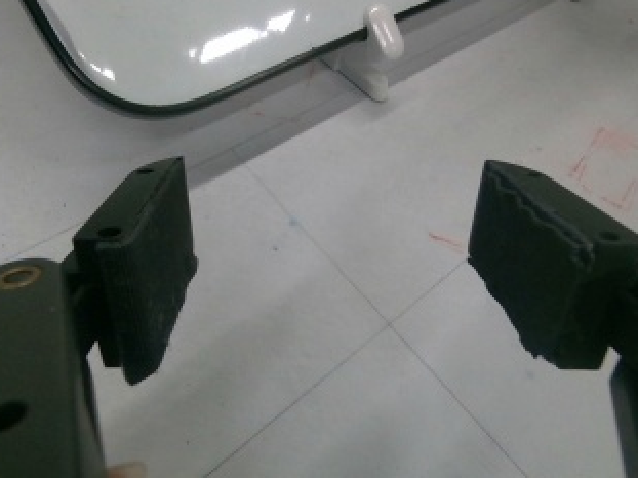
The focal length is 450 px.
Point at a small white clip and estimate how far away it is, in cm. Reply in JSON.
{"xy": [357, 60], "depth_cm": 19.4}
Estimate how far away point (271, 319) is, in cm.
14.2
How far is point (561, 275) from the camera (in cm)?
7.9
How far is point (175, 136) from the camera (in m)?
0.180
